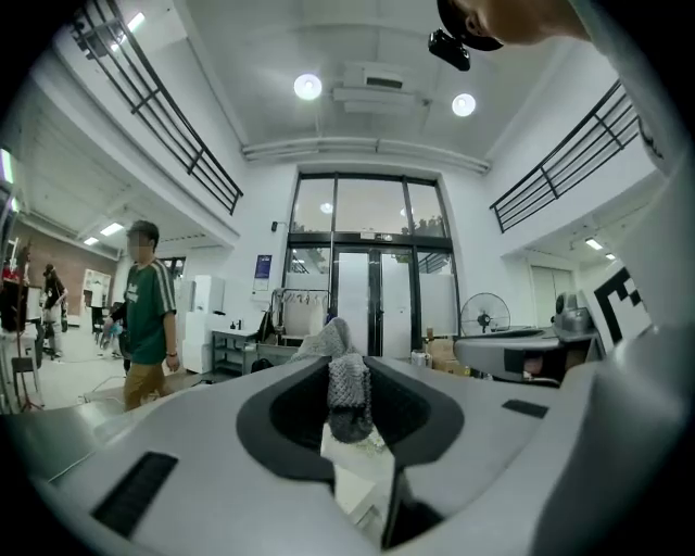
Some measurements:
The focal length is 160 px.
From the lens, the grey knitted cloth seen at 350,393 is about 0.1 m away.
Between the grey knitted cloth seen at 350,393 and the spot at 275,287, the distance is 2.9 m.
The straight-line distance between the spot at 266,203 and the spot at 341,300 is 2.5 m.
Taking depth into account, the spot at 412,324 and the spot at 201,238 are 4.5 m apart.
